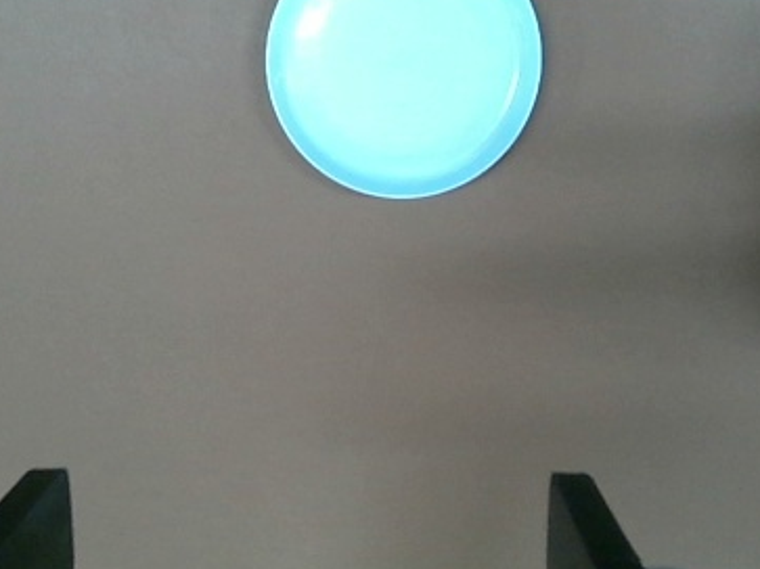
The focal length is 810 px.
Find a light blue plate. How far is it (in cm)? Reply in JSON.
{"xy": [403, 51], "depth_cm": 56.1}
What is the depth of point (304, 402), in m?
0.615
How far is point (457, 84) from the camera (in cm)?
56.3
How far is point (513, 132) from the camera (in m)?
0.561
